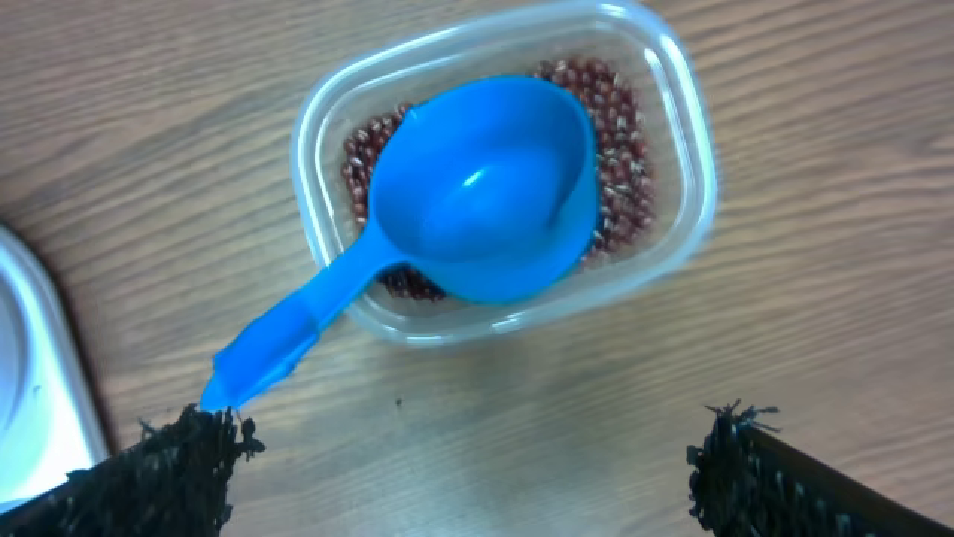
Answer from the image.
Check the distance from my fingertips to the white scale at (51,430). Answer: 24.5 centimetres
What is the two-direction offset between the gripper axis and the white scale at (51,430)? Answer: left by 20.2 centimetres, down by 9.5 centimetres
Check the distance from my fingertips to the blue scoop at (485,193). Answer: 14.2 centimetres
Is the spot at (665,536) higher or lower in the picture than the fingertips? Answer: lower
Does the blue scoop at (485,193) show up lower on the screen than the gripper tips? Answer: no
